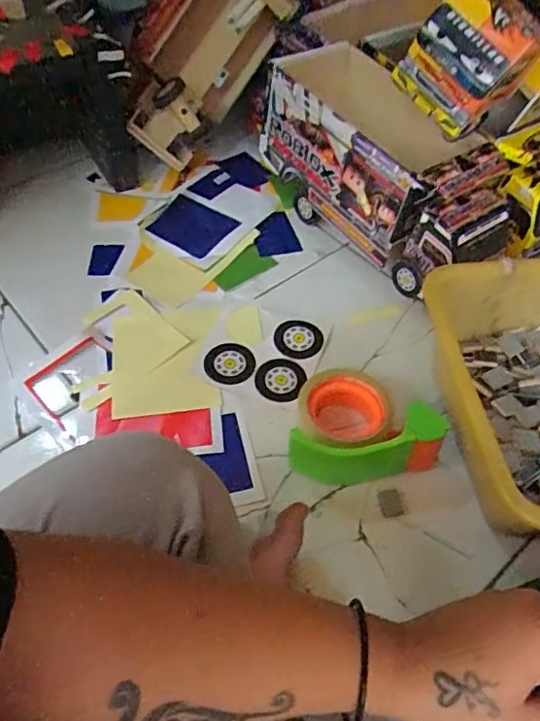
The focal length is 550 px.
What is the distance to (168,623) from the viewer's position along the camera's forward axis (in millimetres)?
264

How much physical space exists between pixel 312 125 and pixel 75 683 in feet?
2.01

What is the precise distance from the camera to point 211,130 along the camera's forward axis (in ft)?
2.76

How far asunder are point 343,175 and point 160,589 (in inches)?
21.00

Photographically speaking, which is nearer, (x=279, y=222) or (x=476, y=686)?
(x=476, y=686)

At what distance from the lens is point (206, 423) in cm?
58.7

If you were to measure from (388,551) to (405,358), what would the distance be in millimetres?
230

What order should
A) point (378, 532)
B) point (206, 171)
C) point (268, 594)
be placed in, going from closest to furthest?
point (268, 594) → point (378, 532) → point (206, 171)

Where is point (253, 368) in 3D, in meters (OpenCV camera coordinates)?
(-0.018, 0.009, 0.628)

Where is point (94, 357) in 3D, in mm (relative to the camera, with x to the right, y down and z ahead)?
(-198, -4, 626)

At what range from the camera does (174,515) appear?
1.036 feet

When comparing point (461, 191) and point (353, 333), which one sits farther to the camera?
point (353, 333)

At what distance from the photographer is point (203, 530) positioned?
1.065ft

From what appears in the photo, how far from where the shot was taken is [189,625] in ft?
0.88

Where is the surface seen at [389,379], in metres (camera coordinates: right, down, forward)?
(0.136, 0.022, 0.629)

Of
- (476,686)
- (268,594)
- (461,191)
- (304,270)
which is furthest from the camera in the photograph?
(304,270)

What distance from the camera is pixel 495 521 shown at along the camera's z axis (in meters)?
0.52

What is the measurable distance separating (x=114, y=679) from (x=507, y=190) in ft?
2.15

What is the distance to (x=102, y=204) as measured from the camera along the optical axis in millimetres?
753

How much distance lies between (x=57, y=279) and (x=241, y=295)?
0.24 m

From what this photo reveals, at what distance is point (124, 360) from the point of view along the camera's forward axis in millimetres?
627

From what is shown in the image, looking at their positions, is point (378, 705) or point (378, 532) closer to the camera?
point (378, 705)

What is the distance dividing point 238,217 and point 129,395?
1.010 ft
